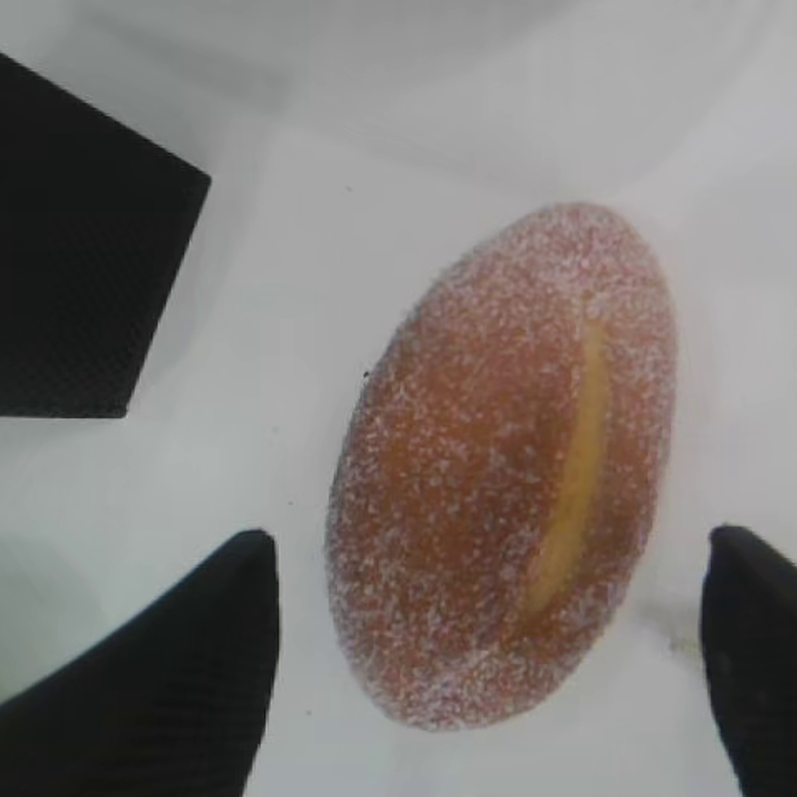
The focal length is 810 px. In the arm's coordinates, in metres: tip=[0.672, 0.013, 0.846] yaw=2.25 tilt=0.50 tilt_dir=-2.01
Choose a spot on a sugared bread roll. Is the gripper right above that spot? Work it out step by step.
Sugared bread roll: at (493, 497)
Where the gripper would land: (515, 564)
Gap right in the image ≈ -0.003 m
Gap up in the image ≈ 0.012 m
Image right, in the arm's axes = (cos(yaw), sin(yaw)) = (cos(2.25), sin(2.25)) = (-0.628, 0.778)
Image up, in the arm's axes = (-sin(yaw), cos(yaw)) = (-0.778, -0.628)
Move = gap right * image right + gap up * image up = -0.003 * (-0.628, 0.778) + 0.012 * (-0.778, -0.628) = (-0.007, -0.010) m
Goal = tip + move = (0.672, 0.013) + (-0.007, -0.010) = (0.665, 0.003) m
Length of the move = sqrt((-0.007)^2 + (-0.010)^2) = 0.012 m
Lined up (within 0.02 m)? 0.012 < 0.02, so yes
